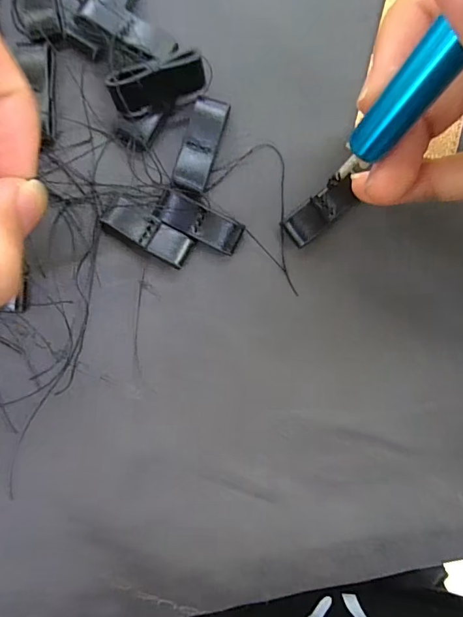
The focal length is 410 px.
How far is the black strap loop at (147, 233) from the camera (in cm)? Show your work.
Edges: (106, 209), (189, 252)
True size ≈ 3.0 cm
Size in pixels = √((189 - 106)² + (252 - 209)²) = 93 px
Distance from the camera = focal length × true size / size in pixels = 410 × 3.0 / 93 = 13.2 cm
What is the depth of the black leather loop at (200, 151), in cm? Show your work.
Edges: (215, 99), (186, 190)
True size ≈ 3.0 cm
Size in pixels = √((215 - 186)² + (190 - 99)²) = 96 px
Distance from the camera = focal length × true size / size in pixels = 410 × 3.0 / 96 = 12.8 cm
